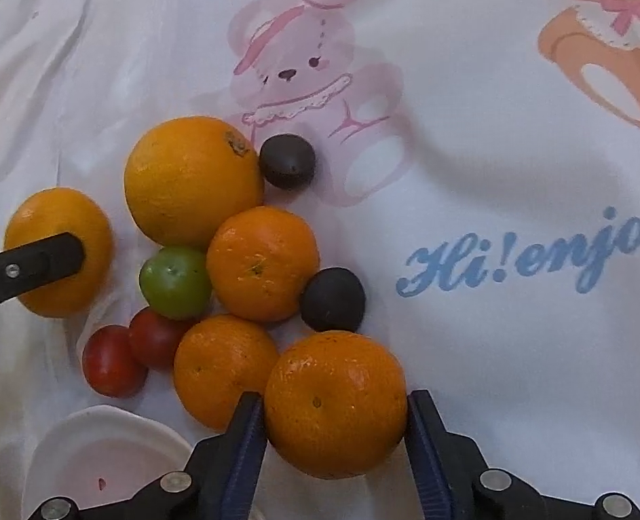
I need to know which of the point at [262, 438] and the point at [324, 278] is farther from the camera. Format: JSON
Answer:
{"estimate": "point at [324, 278]"}
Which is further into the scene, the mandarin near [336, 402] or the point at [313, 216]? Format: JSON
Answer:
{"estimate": "point at [313, 216]"}
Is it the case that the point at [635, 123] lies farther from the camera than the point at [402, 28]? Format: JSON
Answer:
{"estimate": false}
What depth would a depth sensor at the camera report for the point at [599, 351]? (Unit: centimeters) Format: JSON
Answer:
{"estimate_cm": 10}
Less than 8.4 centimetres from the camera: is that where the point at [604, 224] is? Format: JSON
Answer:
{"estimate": false}
